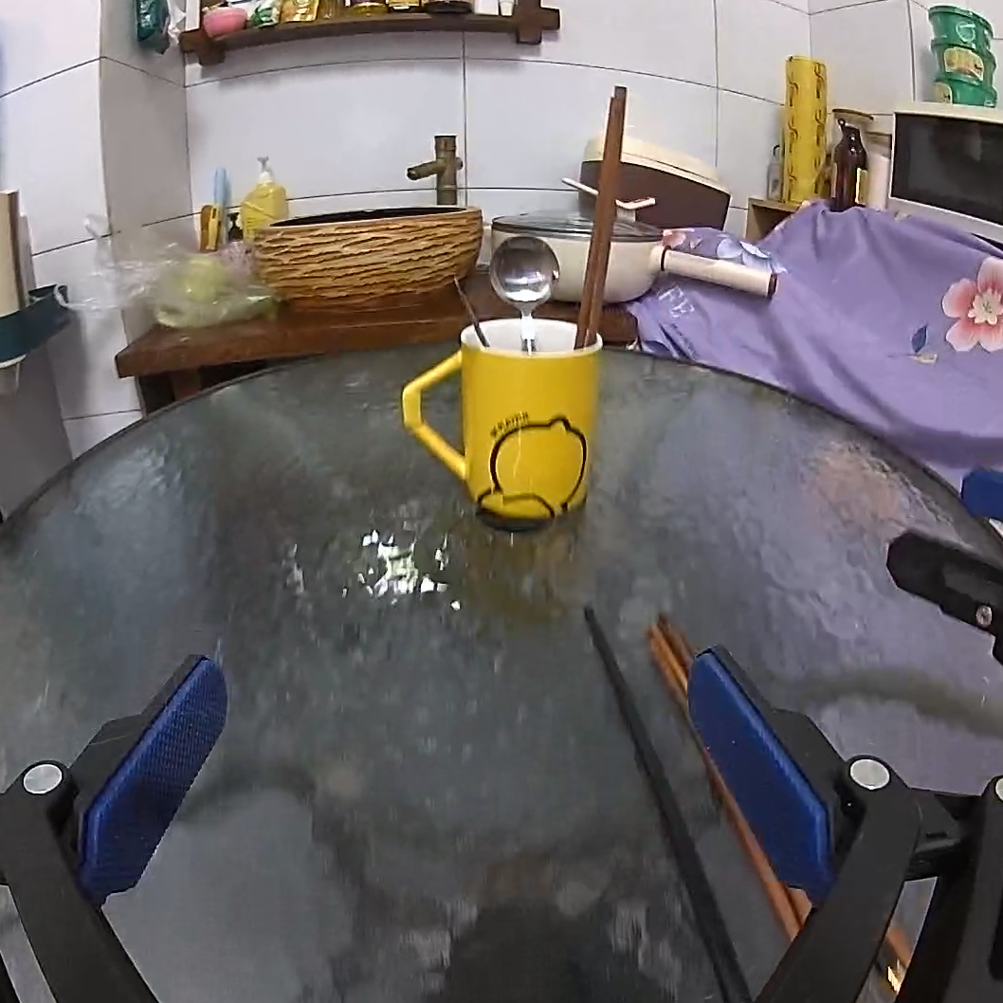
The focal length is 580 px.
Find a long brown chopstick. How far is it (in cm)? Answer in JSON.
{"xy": [593, 284], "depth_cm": 33.1}
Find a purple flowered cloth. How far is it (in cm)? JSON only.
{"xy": [904, 327], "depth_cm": 70.5}
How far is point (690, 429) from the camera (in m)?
0.481
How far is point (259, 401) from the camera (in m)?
0.549
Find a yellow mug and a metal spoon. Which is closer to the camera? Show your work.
Yellow mug: at (525, 409), depth ~ 32.6 cm
Metal spoon: at (525, 267), depth ~ 36.1 cm
Compare the depths: 32.6 < 36.1
Closer to the camera: yellow mug
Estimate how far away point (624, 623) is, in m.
0.279
